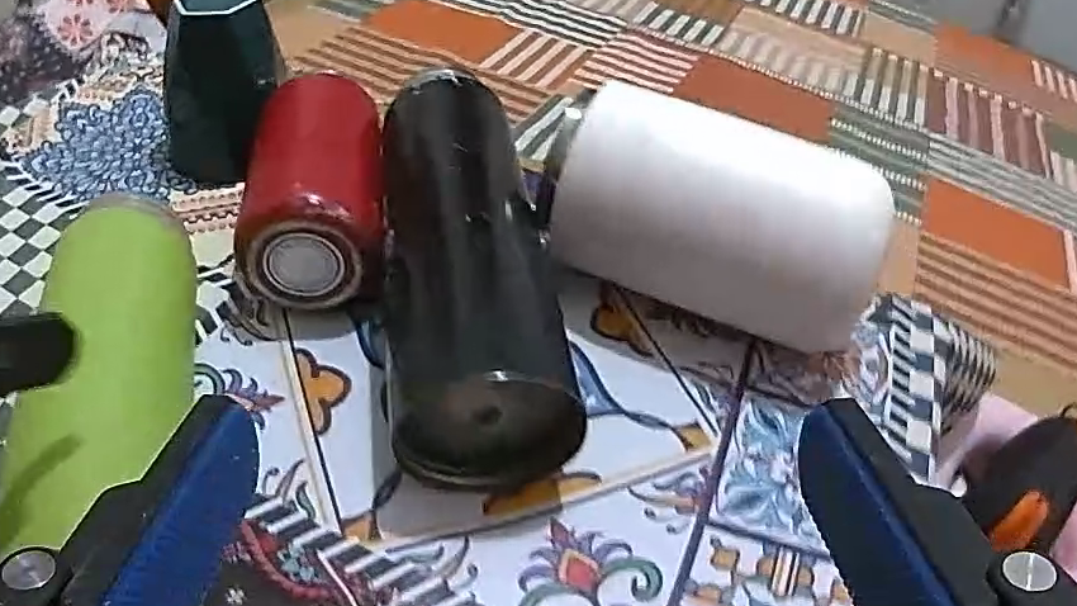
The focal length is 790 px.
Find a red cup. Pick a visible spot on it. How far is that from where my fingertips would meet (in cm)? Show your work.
Where the fingertips would meet: pixel (530, 425), depth ≈ 12.9 cm
Red cup: pixel (309, 228), depth ≈ 29.2 cm
Ahead = object depth - fingertip depth = 29.2 - 12.9 = 16.3 cm
Right of the fingertips ≈ -8.3 cm
Down from the fingertips ≈ -2.9 cm
Total distance = √(ahead² + right² + down²) = √(16.3² + (-8.3)² + (-2.9)²) = 18.5 cm
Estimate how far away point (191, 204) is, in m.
0.373
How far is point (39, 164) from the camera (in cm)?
38.7
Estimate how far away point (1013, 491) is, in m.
0.359
